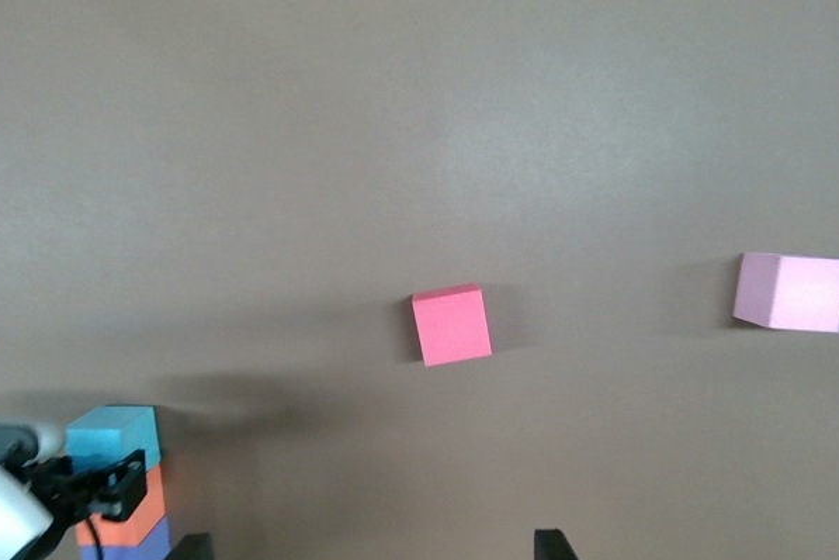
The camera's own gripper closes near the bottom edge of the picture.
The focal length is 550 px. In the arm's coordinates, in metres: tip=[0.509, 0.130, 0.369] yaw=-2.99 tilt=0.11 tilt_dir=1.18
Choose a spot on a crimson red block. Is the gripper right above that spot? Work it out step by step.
Crimson red block: pixel (450, 325)
Going straight down, the gripper lands at: (416, 332)
Gap right in the picture ~ 0.028 m
Gap up in the picture ~ 0.007 m
Picture right, in the arm's axes = (cos(yaw), sin(yaw)) = (cos(-2.99), sin(-2.99)) = (-0.989, -0.151)
Picture up, in the arm's axes = (-sin(yaw), cos(yaw)) = (0.151, -0.989)
Move = gap right * picture right + gap up * picture up = 0.028 * (-0.989, -0.151) + 0.007 * (0.151, -0.989) = (-0.027, -0.011) m
Goal = tip + move = (0.509, 0.130) + (-0.027, -0.011) = (0.482, 0.119) m
Length of the move = sqrt((-0.027)**2 + (-0.011)**2) = 0.029 m
Lined up (within 0.02 m)? 0.029 >= 0.02, so no
